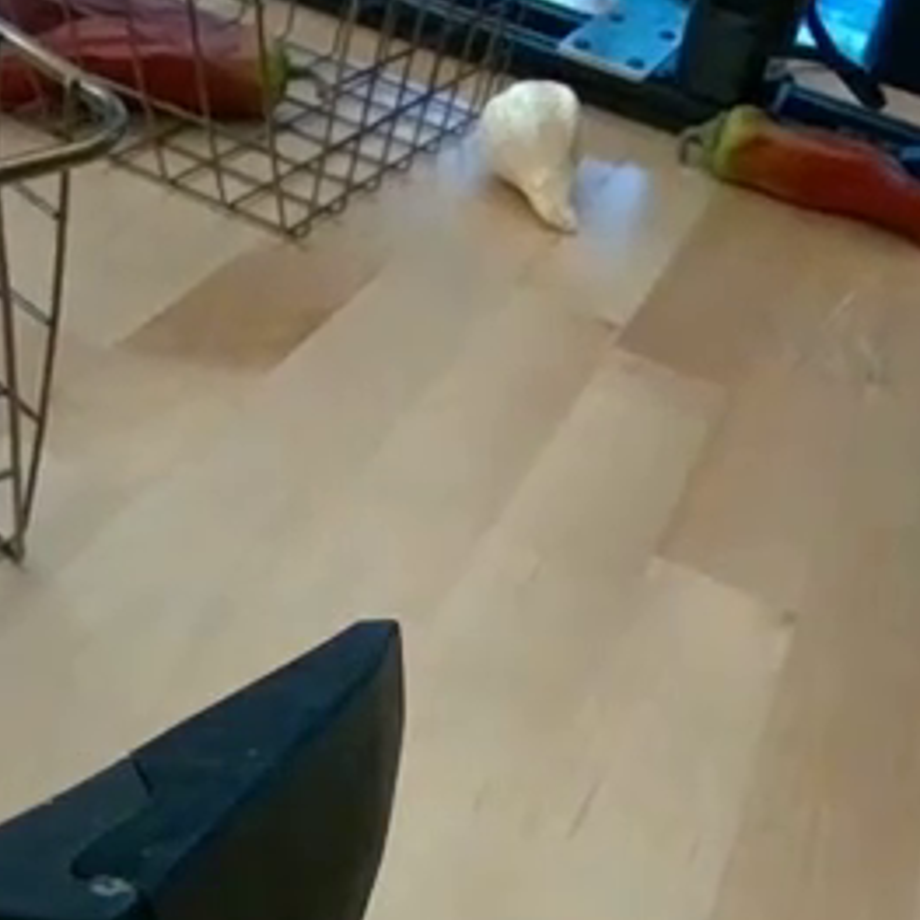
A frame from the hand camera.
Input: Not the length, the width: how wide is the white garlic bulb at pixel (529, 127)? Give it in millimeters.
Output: Approx. 40 mm.
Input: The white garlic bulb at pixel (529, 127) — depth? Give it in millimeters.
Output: Approx. 492 mm.
